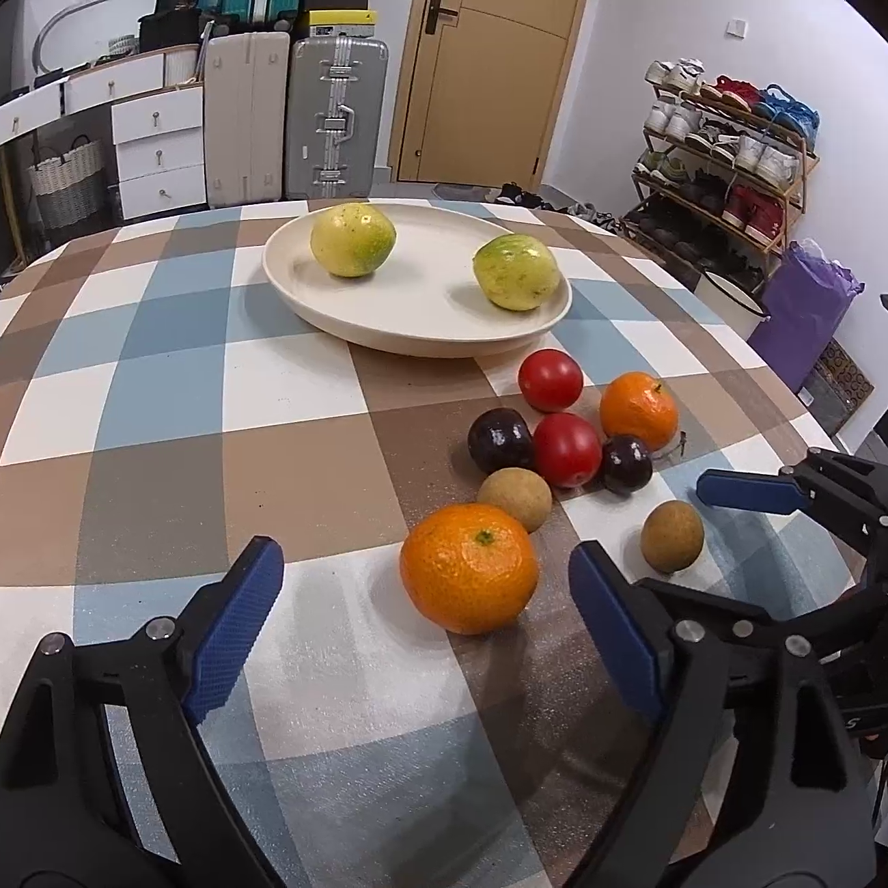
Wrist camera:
In terms of distance from the viewer, the orange @ (x=468, y=568) is, compared with the white plate @ (x=423, y=303), closer.
The way the white plate @ (x=423, y=303) must go, vertically in the frame, to land at the orange @ (x=468, y=568) is down.
